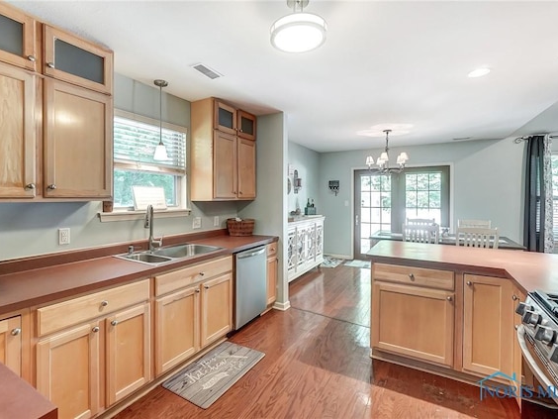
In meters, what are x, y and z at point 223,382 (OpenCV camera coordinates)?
(-0.42, 1.28, 2.06)

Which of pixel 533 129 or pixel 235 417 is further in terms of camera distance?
pixel 533 129

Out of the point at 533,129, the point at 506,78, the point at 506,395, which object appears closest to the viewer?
the point at 506,395

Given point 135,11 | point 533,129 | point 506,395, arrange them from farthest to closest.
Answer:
1. point 533,129
2. point 506,395
3. point 135,11

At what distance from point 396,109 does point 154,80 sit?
2632mm

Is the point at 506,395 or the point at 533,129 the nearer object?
the point at 506,395

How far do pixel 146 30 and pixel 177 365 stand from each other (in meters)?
2.36

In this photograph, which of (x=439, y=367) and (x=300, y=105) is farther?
(x=300, y=105)

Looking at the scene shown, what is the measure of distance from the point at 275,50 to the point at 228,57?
0.37m

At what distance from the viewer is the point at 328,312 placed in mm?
3384

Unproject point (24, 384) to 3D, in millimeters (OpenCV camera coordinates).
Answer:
(-654, 449, 692)

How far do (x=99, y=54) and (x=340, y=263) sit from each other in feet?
16.9

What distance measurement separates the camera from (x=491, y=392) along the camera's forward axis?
2014 mm

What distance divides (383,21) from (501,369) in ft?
7.85

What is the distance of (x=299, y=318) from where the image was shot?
3.21 meters

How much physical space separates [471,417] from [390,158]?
15.8 ft

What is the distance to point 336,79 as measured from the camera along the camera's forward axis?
2.50m

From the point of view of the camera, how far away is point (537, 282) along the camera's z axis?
1697 millimetres

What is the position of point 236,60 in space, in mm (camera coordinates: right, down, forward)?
(-325, -1134, 2129)

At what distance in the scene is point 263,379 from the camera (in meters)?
2.11

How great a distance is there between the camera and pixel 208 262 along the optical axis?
2383 millimetres

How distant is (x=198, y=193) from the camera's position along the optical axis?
2979 mm

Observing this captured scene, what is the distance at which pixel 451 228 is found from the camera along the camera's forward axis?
5.38m
